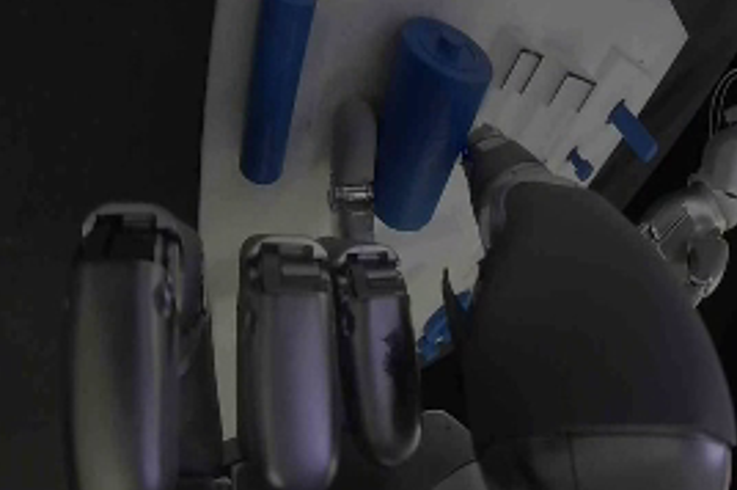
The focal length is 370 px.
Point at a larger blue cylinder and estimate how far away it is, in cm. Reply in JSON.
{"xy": [441, 78], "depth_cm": 10.6}
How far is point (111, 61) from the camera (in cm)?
7.8
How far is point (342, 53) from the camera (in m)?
0.115
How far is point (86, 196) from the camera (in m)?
0.093
